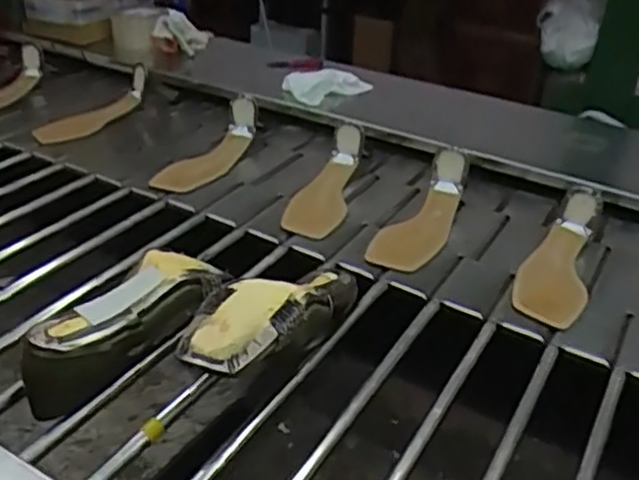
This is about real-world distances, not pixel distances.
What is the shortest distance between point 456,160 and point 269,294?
389 millimetres

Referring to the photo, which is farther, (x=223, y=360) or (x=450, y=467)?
(x=450, y=467)

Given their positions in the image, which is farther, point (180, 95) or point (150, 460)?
point (180, 95)

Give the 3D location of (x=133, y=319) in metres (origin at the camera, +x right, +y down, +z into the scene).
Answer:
(-0.164, 0.070, 0.595)

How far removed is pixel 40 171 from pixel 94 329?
44.8 cm

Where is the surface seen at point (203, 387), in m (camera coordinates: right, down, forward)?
(-0.102, 0.129, 0.592)

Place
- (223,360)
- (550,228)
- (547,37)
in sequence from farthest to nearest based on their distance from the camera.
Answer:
1. (547,37)
2. (550,228)
3. (223,360)

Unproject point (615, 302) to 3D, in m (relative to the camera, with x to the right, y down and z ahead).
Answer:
(0.323, 0.068, 0.736)

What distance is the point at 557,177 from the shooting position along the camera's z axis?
955 millimetres

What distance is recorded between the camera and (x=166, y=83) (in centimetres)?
109.7

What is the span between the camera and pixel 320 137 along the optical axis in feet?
3.285

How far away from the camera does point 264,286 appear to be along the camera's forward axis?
1.950 feet

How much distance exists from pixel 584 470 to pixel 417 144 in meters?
0.578

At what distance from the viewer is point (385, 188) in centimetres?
92.5

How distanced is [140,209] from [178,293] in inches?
10.08

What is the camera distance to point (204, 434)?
0.759 meters

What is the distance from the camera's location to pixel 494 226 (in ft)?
2.815

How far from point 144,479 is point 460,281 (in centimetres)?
40.5

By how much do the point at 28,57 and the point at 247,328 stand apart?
80.1 centimetres

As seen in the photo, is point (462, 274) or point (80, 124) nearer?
point (462, 274)

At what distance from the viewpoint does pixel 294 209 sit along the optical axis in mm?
849

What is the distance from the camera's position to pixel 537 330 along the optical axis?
68.0 centimetres

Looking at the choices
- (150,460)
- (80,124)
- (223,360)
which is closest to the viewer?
(223,360)
